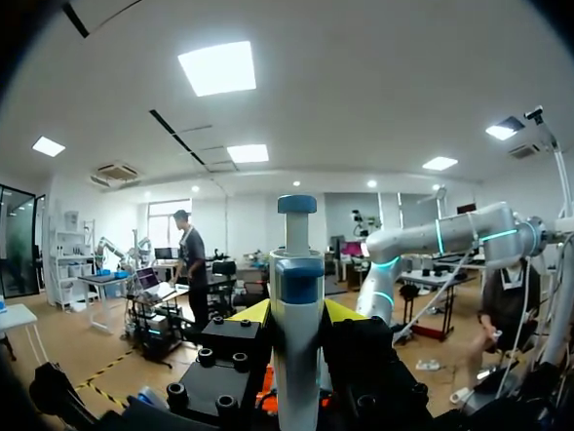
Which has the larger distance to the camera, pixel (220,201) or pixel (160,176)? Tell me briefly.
Between pixel (220,201) and pixel (160,176), the one lying at greater depth is pixel (220,201).
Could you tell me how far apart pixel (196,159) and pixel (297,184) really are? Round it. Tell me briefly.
Between pixel (196,159) and pixel (297,184), the distance is 2.4 metres.
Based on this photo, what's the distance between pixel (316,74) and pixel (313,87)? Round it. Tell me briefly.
The actual distance between pixel (316,74) and pixel (313,87) is close to 0.2 metres.
